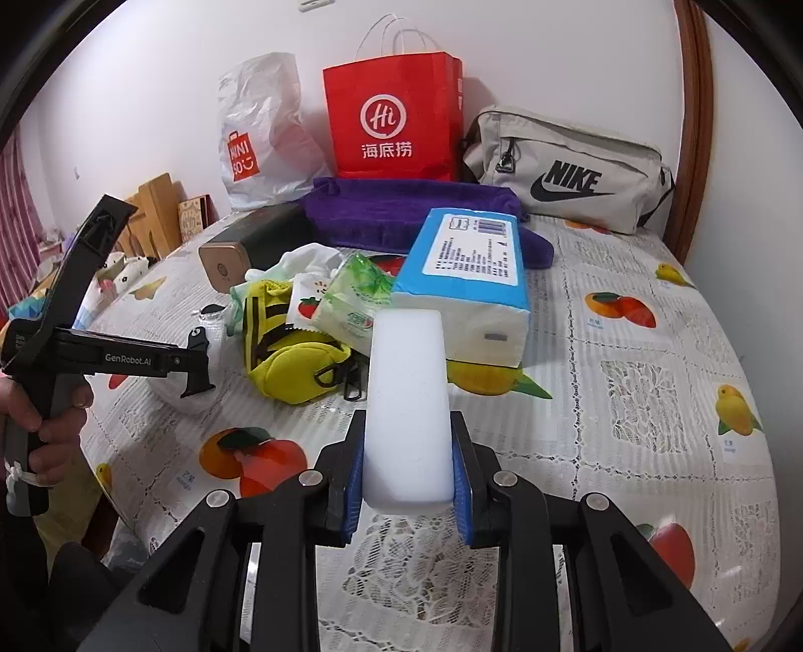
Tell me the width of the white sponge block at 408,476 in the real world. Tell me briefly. Width-wise, the white sponge block at 408,476 comes in at 2.7 cm.
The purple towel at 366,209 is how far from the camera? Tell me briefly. Seen from the camera, the purple towel at 366,209 lies at a depth of 46.3 cm.
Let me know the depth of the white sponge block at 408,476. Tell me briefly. The estimated depth of the white sponge block at 408,476 from the camera is 8.5 cm.
